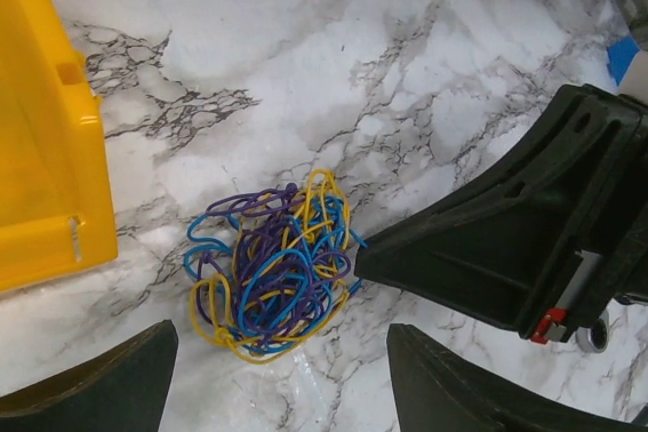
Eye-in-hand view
(1) find the forward offset of the yellow bin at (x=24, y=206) from the fingertips along the gripper's axis
(A) 0.069 m
(B) 0.241 m
(C) 0.129 m
Solution: (A) 0.069 m
(2) How big is the sideways gap from the hand to the yellow bin, and which way?
(A) 0.116 m to the right
(B) 0.116 m to the left
Solution: (B) 0.116 m to the left
